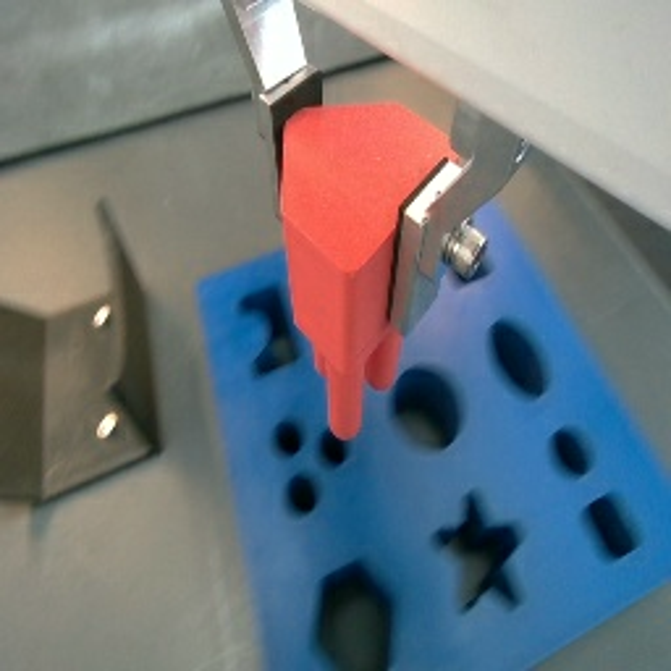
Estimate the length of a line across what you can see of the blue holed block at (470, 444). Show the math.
Real span ~ 23.0 cm
Endpoints: (234, 491), (628, 414)
Span in pixels = sqrt((628 - 234)**2 + (491 - 414)**2) = 401 px
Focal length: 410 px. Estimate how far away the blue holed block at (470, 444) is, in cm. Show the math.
Distance = focal length * real span / span in pixels = 410 * 23.0 / 401 = 23.5 cm
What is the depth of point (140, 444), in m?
0.284
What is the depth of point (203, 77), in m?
0.442
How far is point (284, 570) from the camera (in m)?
0.207
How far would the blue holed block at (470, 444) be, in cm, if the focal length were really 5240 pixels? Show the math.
Distance = focal length * real span / span in pixels = 5240 * 23.0 / 401 = 300.5 cm
